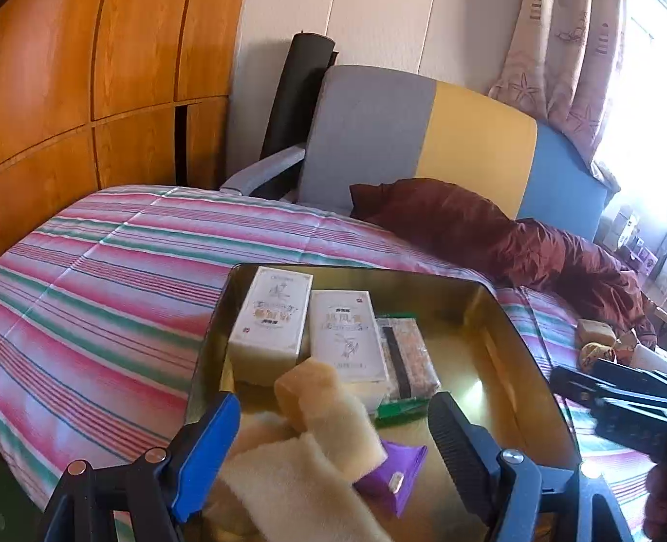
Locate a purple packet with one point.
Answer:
(391,474)

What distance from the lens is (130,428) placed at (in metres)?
0.17

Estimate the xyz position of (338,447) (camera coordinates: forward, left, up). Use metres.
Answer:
(0.126, -0.002, -0.084)

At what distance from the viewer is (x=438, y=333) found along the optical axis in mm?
308

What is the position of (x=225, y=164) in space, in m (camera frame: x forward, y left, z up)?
(1.335, 0.518, 0.533)

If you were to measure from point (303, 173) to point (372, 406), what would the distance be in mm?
934

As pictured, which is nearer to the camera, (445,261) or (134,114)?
(445,261)

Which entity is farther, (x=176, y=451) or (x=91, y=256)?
(x=91, y=256)

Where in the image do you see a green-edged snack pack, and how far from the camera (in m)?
(411, 357), 0.244 m

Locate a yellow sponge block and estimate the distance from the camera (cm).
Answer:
(321,401), 13.7 cm

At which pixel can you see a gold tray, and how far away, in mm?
[495, 370], 266 mm

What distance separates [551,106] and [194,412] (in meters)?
1.31

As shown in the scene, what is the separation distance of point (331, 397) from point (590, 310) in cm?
53.0

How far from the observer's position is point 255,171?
2.368 ft

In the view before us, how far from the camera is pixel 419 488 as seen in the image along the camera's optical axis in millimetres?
169

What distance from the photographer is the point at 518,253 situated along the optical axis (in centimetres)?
37.8

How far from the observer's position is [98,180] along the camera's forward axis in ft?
2.13

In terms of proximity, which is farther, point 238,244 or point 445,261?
point 445,261

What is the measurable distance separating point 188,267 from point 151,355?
0.452 ft

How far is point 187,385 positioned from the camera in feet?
0.70

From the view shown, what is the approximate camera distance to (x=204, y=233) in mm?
415
